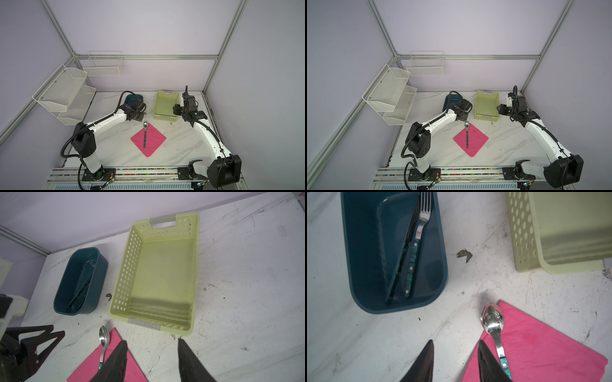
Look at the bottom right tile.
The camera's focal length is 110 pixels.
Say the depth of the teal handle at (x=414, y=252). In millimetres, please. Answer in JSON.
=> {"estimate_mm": 220}
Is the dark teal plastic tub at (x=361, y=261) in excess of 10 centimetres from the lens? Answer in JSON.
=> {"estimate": true}
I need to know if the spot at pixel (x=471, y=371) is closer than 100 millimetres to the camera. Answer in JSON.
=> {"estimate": false}
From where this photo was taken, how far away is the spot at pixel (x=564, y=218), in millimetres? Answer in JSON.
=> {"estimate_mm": 198}
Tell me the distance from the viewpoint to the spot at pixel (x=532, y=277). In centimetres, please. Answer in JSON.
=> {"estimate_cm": 20.3}
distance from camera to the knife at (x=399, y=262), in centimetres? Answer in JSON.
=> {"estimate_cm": 20.7}
